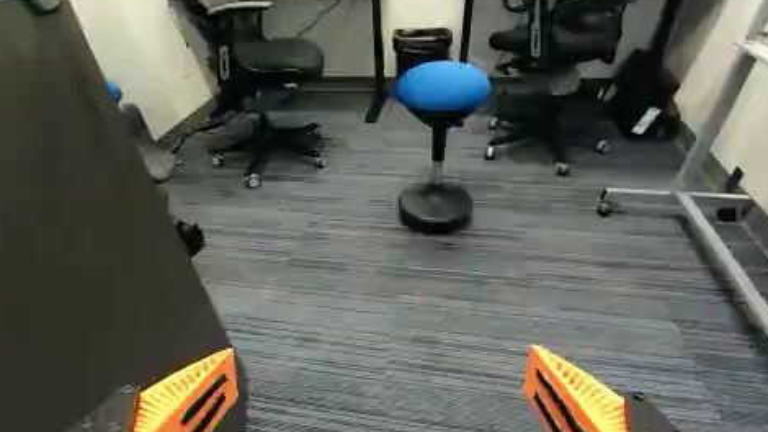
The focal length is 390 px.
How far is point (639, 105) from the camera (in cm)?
214.2
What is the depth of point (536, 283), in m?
1.401
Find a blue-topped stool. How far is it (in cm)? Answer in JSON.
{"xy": [442, 92], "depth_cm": 126.2}
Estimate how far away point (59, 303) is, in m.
0.419
